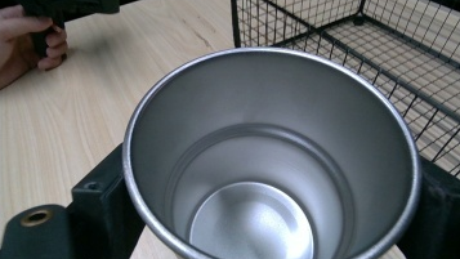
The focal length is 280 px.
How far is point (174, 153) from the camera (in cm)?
9.5
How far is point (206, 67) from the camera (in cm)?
8.8
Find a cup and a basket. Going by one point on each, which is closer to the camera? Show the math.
Cup: pixel (271, 169), depth ≈ 12.5 cm
Basket: pixel (385, 47), depth ≈ 35.5 cm
Comparison: 12.5 < 35.5
Closer: cup
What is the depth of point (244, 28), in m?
0.404
